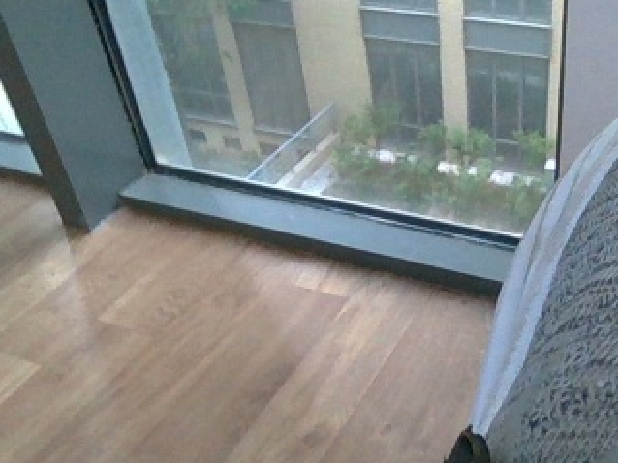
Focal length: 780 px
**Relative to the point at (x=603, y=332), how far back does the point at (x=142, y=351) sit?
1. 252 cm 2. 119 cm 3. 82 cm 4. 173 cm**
2

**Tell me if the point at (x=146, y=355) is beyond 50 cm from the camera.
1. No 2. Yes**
2

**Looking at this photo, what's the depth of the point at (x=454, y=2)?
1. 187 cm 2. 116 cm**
2

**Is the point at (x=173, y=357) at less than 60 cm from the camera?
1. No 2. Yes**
1

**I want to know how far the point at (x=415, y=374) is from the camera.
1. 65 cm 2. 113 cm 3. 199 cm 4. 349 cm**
2

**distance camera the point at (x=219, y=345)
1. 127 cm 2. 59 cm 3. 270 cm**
1

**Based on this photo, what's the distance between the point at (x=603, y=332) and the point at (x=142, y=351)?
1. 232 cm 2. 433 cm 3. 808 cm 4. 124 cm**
4

